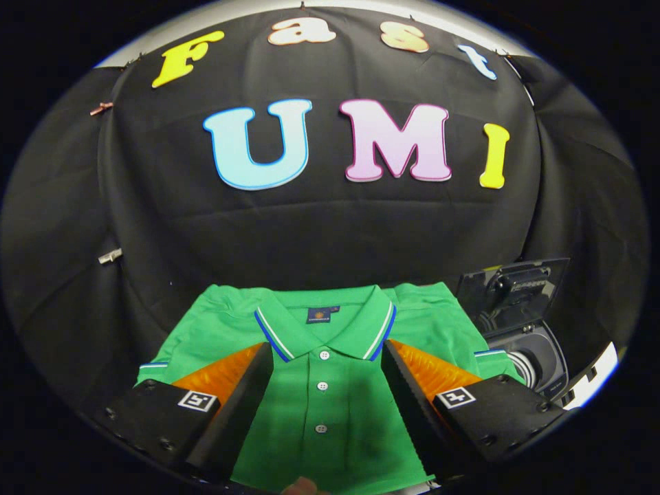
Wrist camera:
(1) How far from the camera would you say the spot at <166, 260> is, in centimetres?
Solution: 67.3 cm or so.
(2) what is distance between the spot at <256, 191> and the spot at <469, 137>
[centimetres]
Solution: Somewhere around 77.3 cm.
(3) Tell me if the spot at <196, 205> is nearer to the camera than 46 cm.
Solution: no
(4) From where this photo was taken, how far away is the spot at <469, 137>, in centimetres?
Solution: 57.9 cm, roughly.
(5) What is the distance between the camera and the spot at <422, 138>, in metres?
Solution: Around 0.590 m.
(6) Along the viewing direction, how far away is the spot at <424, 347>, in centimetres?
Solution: Looks like 17.4 cm.
